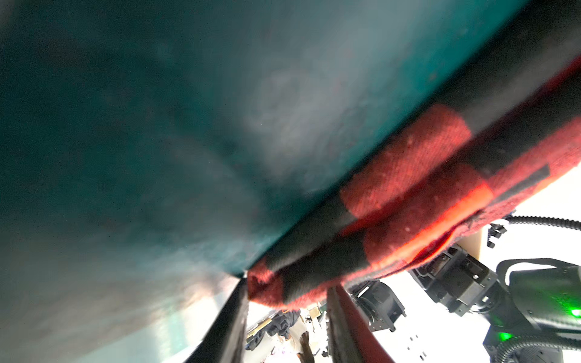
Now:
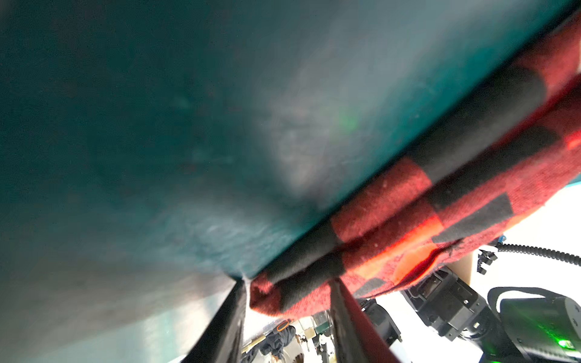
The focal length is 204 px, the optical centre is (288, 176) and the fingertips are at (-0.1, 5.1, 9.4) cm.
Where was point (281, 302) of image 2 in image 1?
[284, 293]
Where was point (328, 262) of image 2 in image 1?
[337, 243]
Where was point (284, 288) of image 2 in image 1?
[287, 277]
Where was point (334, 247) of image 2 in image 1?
[345, 225]
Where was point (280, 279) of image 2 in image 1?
[281, 266]
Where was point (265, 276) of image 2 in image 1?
[264, 264]
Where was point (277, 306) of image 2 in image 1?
[279, 297]
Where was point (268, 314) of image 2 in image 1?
[270, 305]
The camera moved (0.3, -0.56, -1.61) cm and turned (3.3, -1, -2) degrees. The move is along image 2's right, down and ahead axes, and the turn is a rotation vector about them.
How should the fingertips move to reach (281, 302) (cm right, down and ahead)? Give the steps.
Same point in image 1: (284, 293)
Lens distortion: small
Without the rotation = (284, 293) rotated by (-3.3, 1, 2) degrees = (283, 309)
Disparity in y = 309 - 302 = 7 px, too small to triangulate
Estimated depth: about 10.0 cm
Right of the camera: about -0.4 cm
Down from the camera: about 5.8 cm
From the fingertips = (right, down, depth) - fingertips = (-0.4, 5.8, 10.0) - (-0.1, 5.1, 9.4) = (-0.3, 0.7, 0.6) cm
Between the fingers? yes
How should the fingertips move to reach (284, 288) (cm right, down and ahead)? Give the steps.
Same point in image 1: (287, 277)
Lens distortion: small
Without the rotation = (287, 277) rotated by (-3.3, 1, 2) degrees = (287, 292)
Disparity in y = 292 - 288 = 4 px, too small to triangulate
Estimated depth: about 10.0 cm
Right of the camera: about -0.2 cm
Down from the camera: about 5.1 cm
From the fingertips = (right, down, depth) - fingertips = (-0.2, 5.1, 10.0) - (-0.1, 5.1, 9.4) = (-0.1, 0.0, 0.6) cm
Between the fingers? maybe
